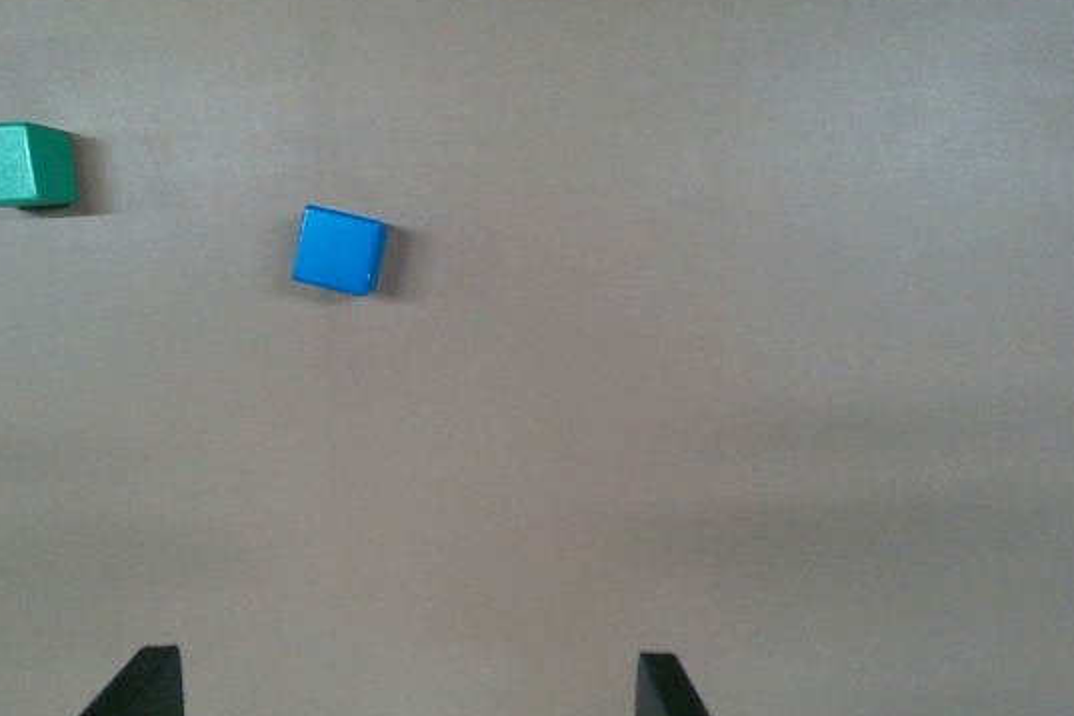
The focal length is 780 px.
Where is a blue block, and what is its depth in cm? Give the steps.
Position in the image: (341, 245)
Endpoints: (299, 243), (381, 260)
Span in pixels = √((381 - 299)² + (260 - 243)²) = 84 px
Physical span ≈ 5.4 cm
Distance from the camera = focal length × physical span / span in pixels = 780 × 5.4 / 84 = 50.1 cm
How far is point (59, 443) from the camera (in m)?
0.578
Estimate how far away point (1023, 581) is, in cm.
56.8
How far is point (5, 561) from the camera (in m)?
0.597
